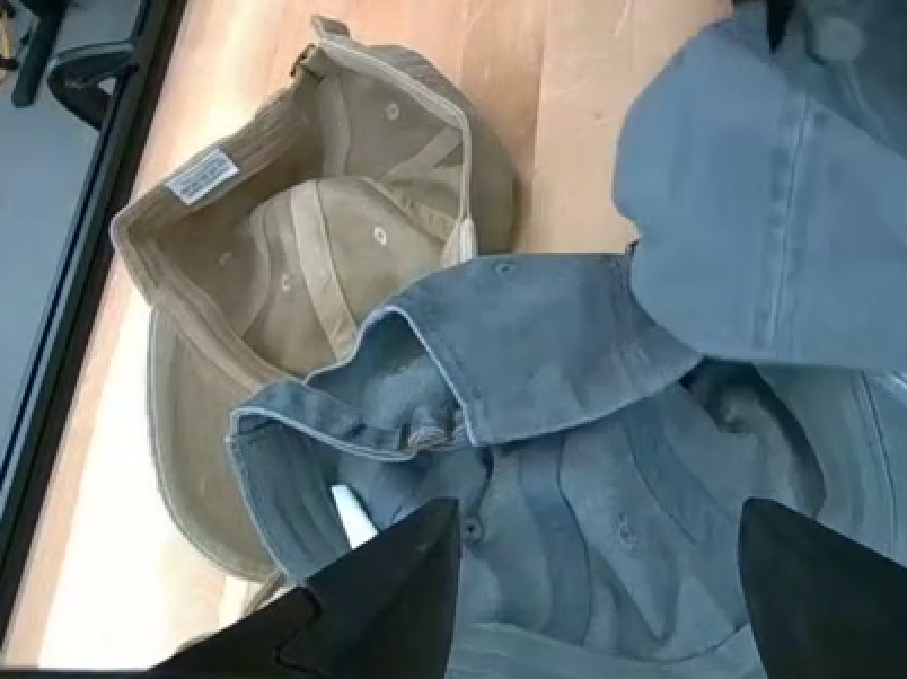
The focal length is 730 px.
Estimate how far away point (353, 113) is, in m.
0.362
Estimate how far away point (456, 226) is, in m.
0.310
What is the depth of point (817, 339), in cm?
20.6
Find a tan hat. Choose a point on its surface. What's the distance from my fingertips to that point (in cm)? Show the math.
Where the fingertips would meet: at (591, 541), depth ≈ 11.0 cm
Tan hat: at (348, 195), depth ≈ 35.2 cm
Forward = object depth - fingertip depth = 35.2 - 11.0 = 24.2 cm
Right of the fingertips ≈ -9.5 cm
Down from the fingertips ≈ -12.5 cm
Total distance = sqrt(forward^2 + right^2 + down^2) = sqrt(24.2^2 + (-9.5)^2 + (-12.5)^2) = 28.8 cm
